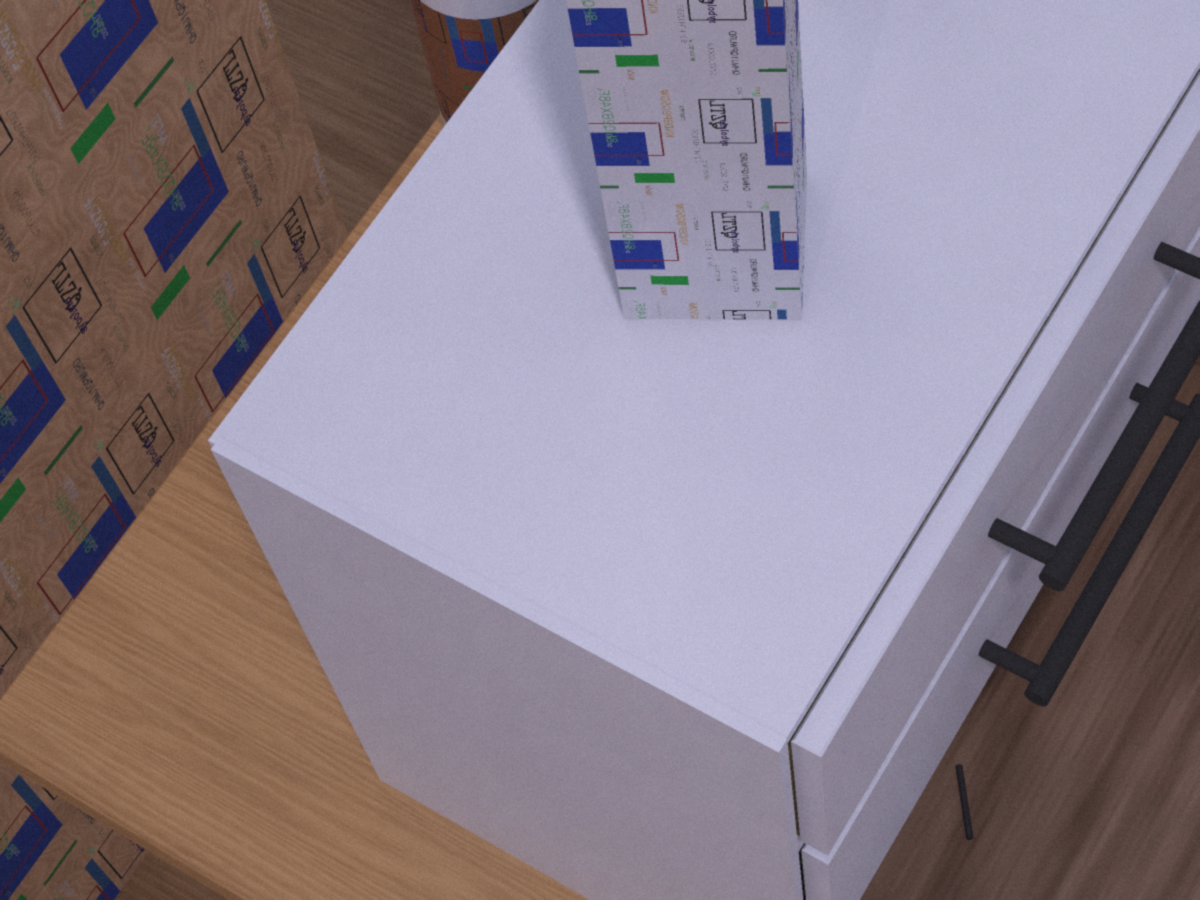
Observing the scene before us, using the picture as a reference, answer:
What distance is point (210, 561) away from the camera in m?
1.298

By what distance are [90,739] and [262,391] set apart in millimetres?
388

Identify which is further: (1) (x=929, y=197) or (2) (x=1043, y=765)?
(2) (x=1043, y=765)

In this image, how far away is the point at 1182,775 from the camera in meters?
1.179

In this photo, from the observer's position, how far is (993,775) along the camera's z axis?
1189 mm

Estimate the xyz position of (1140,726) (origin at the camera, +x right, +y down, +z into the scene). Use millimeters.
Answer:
(262, 134, 1193)

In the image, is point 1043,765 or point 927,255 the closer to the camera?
point 927,255

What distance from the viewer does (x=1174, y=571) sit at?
1229 mm

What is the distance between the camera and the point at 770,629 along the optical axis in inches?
34.08

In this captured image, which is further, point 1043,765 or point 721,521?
point 1043,765

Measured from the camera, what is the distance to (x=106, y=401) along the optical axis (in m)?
1.803

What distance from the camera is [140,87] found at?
166.4cm

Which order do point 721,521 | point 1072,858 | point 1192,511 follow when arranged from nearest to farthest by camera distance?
point 721,521
point 1072,858
point 1192,511

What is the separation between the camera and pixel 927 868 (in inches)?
46.07

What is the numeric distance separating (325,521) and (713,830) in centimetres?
19.8

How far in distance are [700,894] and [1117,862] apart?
0.225 meters

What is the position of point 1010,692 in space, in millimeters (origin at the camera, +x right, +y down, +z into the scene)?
(201, 119, 1208)

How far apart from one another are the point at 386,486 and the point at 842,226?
201 millimetres

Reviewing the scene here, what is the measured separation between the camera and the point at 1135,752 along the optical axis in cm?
118.7

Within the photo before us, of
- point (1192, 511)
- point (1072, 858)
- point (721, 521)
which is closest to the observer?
point (721, 521)

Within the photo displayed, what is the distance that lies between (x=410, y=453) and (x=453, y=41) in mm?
420

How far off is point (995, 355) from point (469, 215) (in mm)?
212

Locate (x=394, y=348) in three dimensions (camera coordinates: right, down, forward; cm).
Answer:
(-7.8, -3.9, 93.7)
